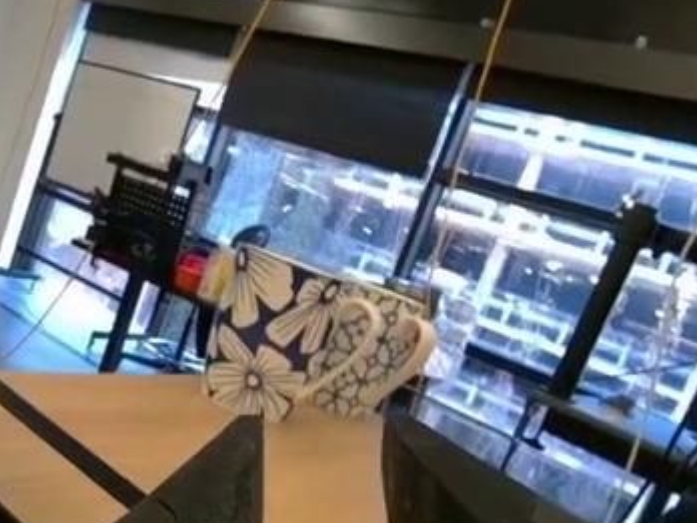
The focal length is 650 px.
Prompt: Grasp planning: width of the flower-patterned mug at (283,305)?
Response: 9.9 cm.

